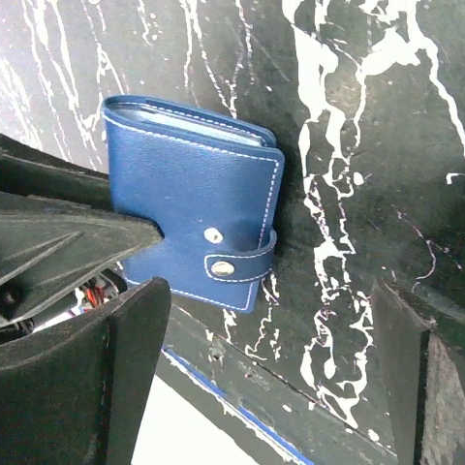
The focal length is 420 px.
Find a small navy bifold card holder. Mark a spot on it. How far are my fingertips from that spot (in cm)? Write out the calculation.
Where the fingertips would meet: pixel (267, 286), depth: about 14.9 cm
Small navy bifold card holder: pixel (196, 160), depth: about 16.9 cm
Forward = object depth - fingertip depth = 16.9 - 14.9 = 2.0 cm
Right of the fingertips: about -3.0 cm
Down from the fingertips: about -4.8 cm
Total distance = sqrt(forward^2 + right^2 + down^2) = sqrt(2.0^2 + (-3.0)^2 + (-4.8)^2) = 6.0 cm
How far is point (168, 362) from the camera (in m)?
0.381
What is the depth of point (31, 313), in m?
0.197
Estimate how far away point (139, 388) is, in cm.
12.0
